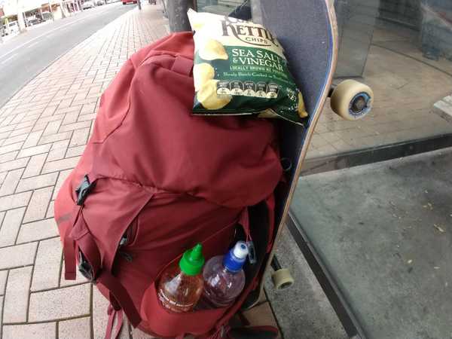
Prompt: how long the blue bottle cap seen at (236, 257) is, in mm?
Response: 54mm

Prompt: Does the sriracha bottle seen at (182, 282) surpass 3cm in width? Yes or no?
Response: yes

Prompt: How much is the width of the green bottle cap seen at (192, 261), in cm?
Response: 3.4cm

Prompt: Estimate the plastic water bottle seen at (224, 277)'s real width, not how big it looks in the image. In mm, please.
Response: 82mm

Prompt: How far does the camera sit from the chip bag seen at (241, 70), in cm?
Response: 60.9cm

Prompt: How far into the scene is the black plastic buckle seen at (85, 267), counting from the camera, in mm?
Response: 644mm

